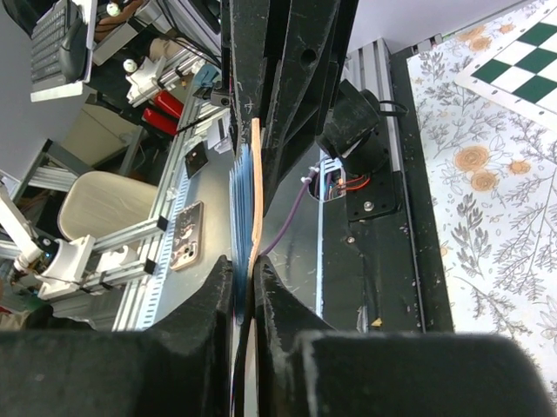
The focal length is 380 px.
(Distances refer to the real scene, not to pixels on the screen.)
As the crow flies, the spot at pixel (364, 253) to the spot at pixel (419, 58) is 37.1 cm.
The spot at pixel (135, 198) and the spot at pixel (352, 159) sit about 116.0 cm from each other.
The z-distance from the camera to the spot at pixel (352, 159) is 54.6 cm.
